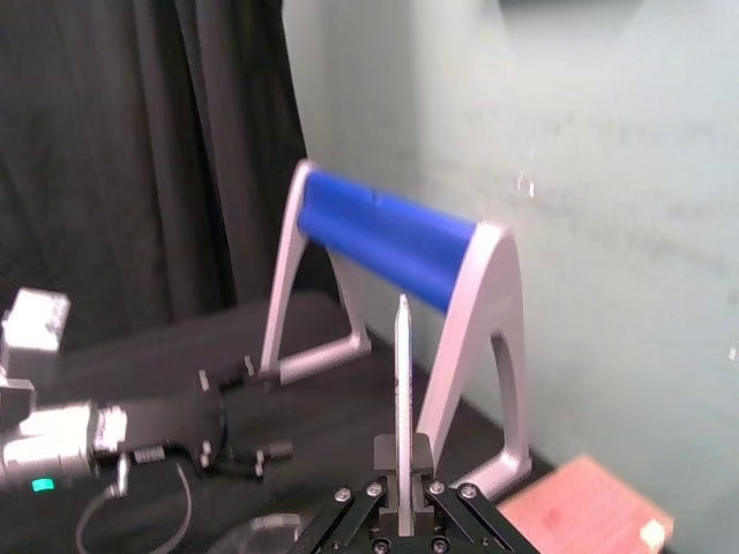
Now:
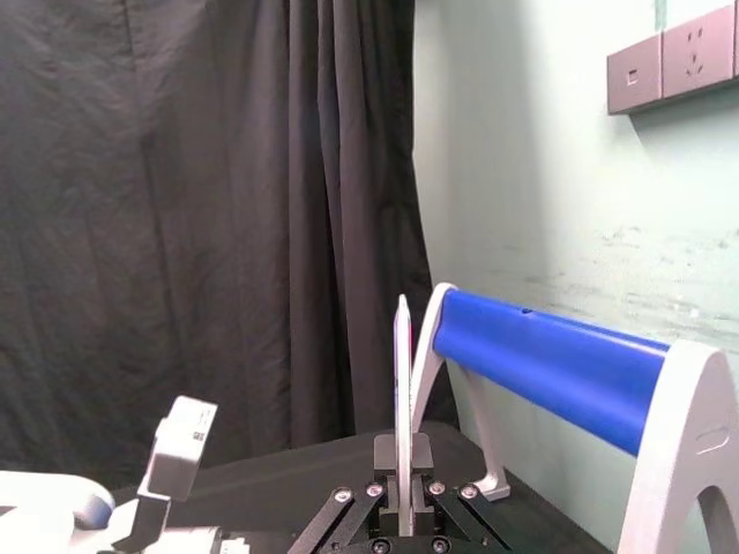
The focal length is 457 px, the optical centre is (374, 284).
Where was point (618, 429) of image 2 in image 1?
[437, 294]
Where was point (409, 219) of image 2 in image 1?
[281, 87]
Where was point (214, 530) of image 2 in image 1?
[87, 405]
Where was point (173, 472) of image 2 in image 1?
[32, 362]
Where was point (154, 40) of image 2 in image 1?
out of view
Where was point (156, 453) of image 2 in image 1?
[9, 346]
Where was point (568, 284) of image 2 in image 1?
[435, 159]
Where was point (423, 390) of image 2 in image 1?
[290, 266]
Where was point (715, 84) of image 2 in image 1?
out of view
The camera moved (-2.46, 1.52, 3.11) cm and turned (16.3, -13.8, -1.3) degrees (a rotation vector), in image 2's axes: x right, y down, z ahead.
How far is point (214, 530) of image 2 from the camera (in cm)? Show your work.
Match in image 1: (87, 405)
Lens distortion: small
Corrected for the turn = (87, 405) rotated by (-16.3, 13.8, 1.3) degrees = (196, 530)
Shift in x = 196 − 214 = -18 px
Pixels from centre = 196 − 374 = -178 px
Depth = (focal length × move right − pixels from centre × move ahead) ÷ shift = (457 × (-2.46) − (-178) × 3.11) ÷ (-18) = (-1124.22 − (-553.58)) ÷ (-18) = -570.64 ÷ (-18) = 31.7 cm
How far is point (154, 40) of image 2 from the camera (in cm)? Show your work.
Match in image 1: out of view, so can't triangulate
Depth by eye ≈ 106.0 cm
